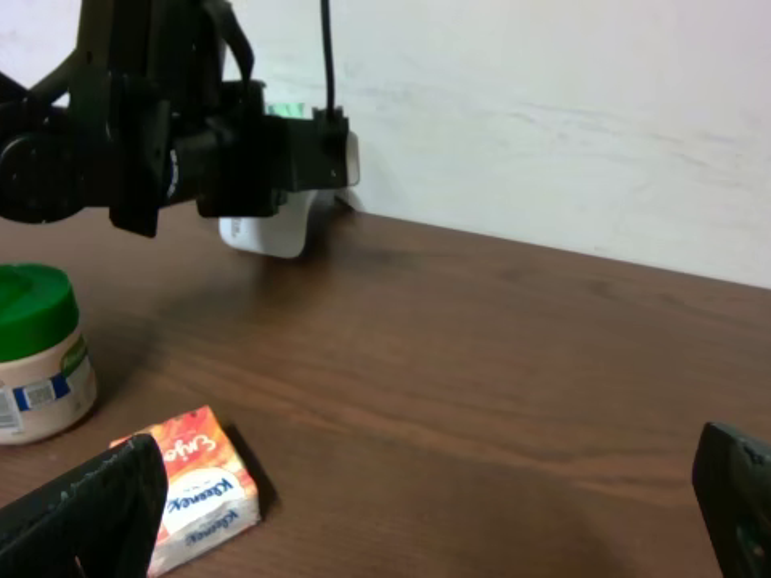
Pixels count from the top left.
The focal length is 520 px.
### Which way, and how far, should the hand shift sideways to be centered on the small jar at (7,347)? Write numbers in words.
Left twenty centimetres

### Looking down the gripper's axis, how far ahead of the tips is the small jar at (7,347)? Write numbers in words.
Fourteen centimetres

